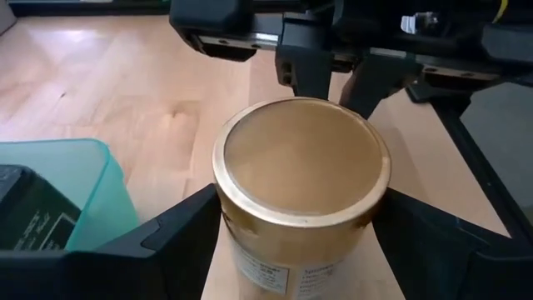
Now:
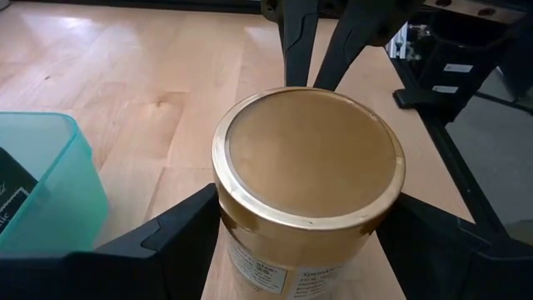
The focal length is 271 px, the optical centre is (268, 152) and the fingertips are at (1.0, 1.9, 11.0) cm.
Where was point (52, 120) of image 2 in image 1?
[84, 146]
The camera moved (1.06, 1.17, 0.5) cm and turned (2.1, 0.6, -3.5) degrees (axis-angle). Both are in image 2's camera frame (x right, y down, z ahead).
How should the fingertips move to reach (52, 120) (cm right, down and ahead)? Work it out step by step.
In image 1: (84, 146)
Lens distortion: small
With the camera's turn undone = (84, 146) rotated by (-2.1, -0.6, 3.5) degrees = (80, 145)
Shift in x = 80 - 52 = 28 px
Pixels from centre = 80 - 268 = -188 px
Depth = (focal length · move right - pixels from centre · move ahead) / shift = (271 · 1.06 - (-188) · 0.5) / 28 = (287.26 - (-94)) / 28 = 381.26 / 28 = 13.6 cm
Right of the camera ≈ -11.0 cm
Down from the camera ≈ -1.6 cm
From the fingertips = (right, down, depth) - fingertips = (-11.0, -1.6, 13.6) - (1.0, 1.9, 11.0) = (-12.0, -3.5, 2.6) cm
Between the fingers? no
